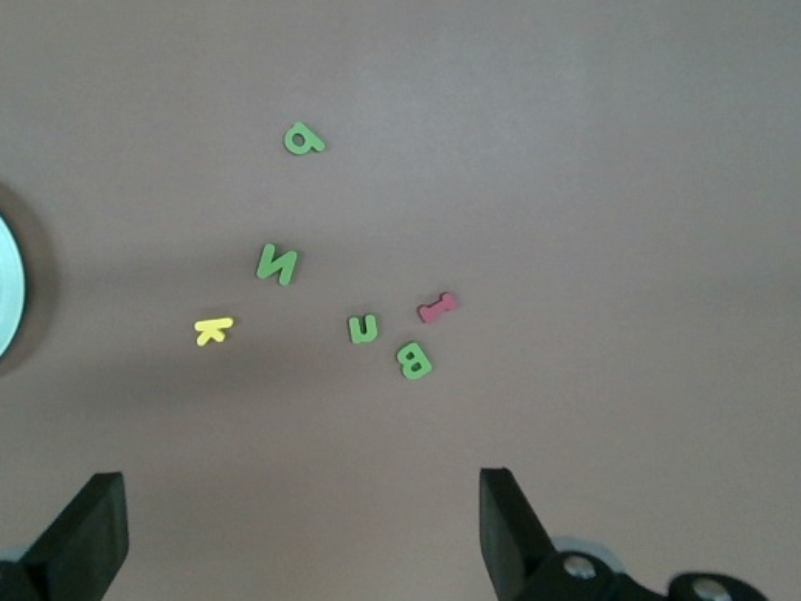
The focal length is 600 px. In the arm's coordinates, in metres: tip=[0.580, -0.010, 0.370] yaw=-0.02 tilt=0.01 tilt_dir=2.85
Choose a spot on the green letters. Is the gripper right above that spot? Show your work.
Green letters: pixel (409, 370)
Going straight down, the gripper lands at: (330, 280)
Error right in the picture: about 0.070 m
Error up in the picture: about -0.083 m
Picture right, in the arm's axes = (cos(yaw), sin(yaw)) = (cos(-0.02), sin(-0.02)) = (1.000, -0.020)
Picture up, in the arm's axes = (-sin(yaw), cos(yaw)) = (0.020, 1.000)
Move = error right * picture right + error up * picture up = 0.070 * (1.000, -0.020) + (-0.083) * (0.020, 1.000) = (0.068, -0.084) m
Goal = tip + move = (0.580, -0.010) + (0.068, -0.084) = (0.648, -0.094) m
Length of the move = sqrt(0.068^2 + (-0.084)^2) = 0.108 m
Lined up (within 0.02 m)? 0.108 >= 0.02, so no
